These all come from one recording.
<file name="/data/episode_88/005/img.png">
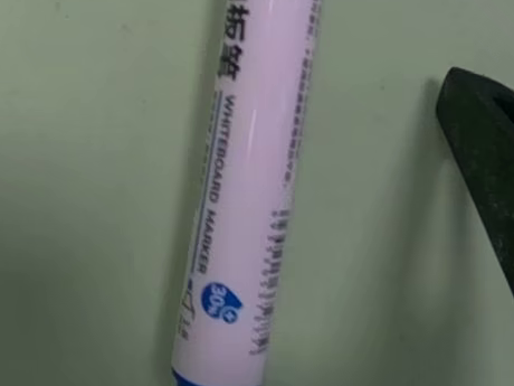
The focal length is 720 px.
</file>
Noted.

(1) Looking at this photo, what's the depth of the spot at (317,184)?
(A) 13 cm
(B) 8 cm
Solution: (A) 13 cm
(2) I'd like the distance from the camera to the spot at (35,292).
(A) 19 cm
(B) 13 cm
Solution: (B) 13 cm
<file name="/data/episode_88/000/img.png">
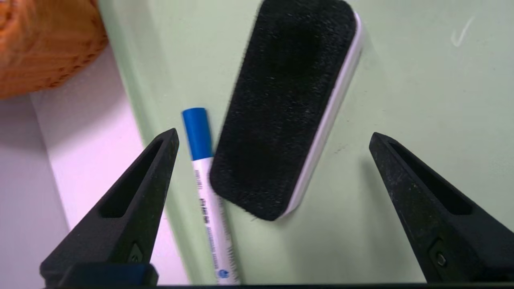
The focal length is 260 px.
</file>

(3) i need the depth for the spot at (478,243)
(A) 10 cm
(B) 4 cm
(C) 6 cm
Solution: (C) 6 cm
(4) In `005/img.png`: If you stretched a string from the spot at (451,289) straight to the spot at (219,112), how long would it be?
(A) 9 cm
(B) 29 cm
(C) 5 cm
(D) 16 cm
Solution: (C) 5 cm
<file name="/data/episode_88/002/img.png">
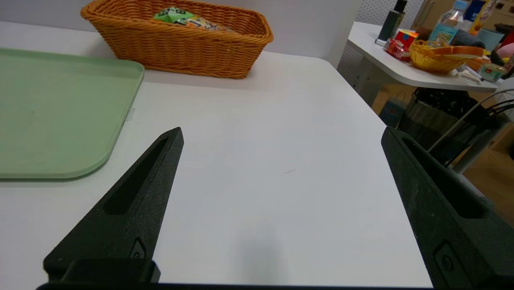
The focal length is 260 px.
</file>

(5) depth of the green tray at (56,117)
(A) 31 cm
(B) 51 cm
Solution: (A) 31 cm
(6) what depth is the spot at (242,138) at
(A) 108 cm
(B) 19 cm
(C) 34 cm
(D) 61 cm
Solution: (C) 34 cm
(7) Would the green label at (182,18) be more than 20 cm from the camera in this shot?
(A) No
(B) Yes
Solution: (B) Yes
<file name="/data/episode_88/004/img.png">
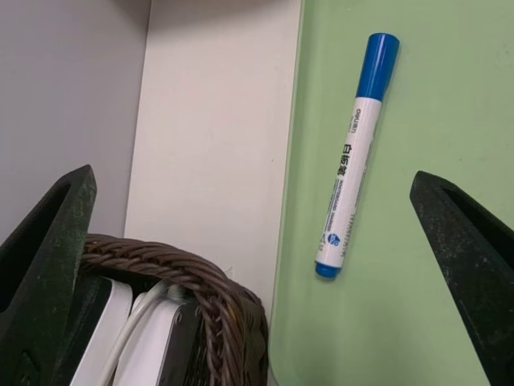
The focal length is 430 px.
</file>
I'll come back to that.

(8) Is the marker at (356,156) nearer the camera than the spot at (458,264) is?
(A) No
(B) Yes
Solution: (A) No
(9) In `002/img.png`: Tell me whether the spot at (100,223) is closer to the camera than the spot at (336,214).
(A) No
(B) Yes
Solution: (B) Yes
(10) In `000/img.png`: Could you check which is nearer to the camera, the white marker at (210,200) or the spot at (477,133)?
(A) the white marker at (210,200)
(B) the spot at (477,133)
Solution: (B) the spot at (477,133)
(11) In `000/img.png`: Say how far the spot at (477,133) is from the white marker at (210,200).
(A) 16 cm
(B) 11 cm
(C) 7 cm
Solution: (A) 16 cm
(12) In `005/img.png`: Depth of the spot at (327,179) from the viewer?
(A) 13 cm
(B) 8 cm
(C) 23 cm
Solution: (A) 13 cm
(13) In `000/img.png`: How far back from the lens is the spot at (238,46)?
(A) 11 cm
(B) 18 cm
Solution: (B) 18 cm
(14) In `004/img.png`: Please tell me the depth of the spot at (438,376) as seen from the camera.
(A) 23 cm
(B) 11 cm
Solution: (A) 23 cm
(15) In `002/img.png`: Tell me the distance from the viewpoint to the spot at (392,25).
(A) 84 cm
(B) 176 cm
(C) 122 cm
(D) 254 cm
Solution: (A) 84 cm
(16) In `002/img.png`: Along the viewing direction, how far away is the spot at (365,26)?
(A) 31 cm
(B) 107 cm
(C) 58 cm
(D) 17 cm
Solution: (B) 107 cm
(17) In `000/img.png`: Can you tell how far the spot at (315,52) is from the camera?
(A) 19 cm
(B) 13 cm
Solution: (B) 13 cm
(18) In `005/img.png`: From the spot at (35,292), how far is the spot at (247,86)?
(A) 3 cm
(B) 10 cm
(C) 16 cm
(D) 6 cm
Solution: (D) 6 cm
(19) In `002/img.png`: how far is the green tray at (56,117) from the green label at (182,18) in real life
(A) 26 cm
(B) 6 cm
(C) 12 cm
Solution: (A) 26 cm
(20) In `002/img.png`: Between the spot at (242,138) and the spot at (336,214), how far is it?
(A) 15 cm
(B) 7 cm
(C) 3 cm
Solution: (A) 15 cm
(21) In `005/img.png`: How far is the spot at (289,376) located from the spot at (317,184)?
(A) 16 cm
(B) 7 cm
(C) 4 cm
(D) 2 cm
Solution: (C) 4 cm
